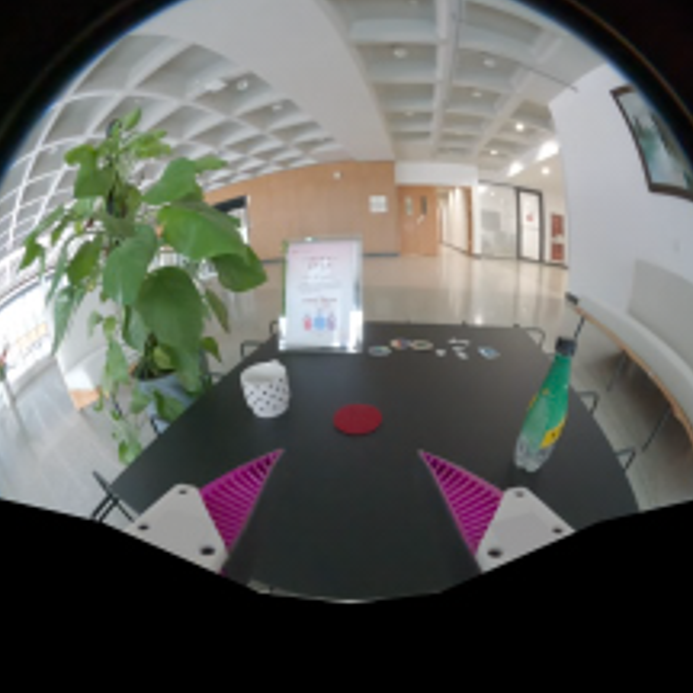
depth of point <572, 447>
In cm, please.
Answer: ~34.7 centimetres
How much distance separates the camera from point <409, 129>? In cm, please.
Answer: ~416.2 centimetres
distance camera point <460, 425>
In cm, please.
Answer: ~46.2 centimetres
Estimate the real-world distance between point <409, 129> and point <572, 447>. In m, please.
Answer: ~5.910 metres
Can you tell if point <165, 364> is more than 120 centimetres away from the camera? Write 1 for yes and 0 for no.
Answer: 0
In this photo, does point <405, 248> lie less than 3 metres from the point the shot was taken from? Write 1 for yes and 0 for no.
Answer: 0
